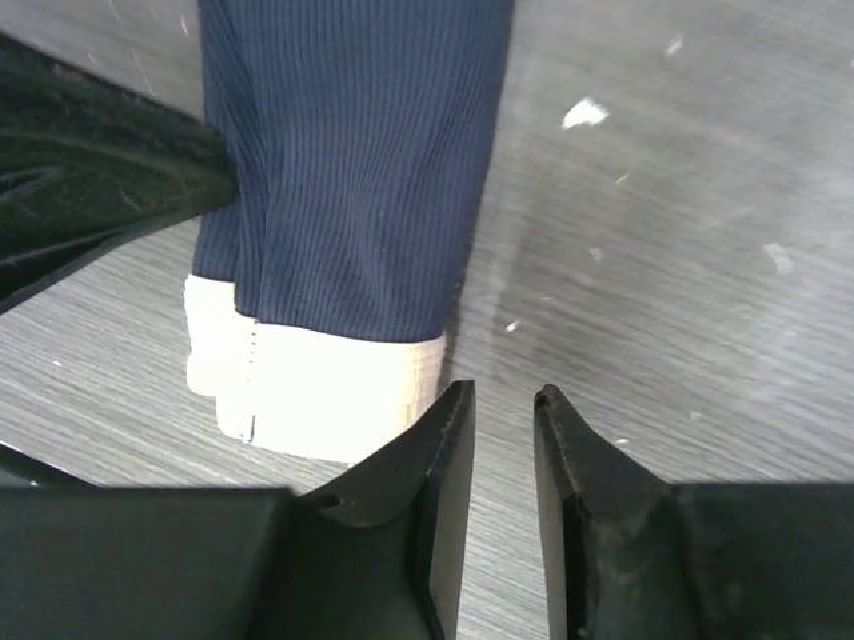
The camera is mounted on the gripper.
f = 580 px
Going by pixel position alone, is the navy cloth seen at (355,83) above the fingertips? Yes.
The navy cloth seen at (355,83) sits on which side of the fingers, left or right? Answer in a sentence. The answer is left.
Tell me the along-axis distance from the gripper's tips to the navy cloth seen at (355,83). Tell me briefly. Estimated 5.3 cm.
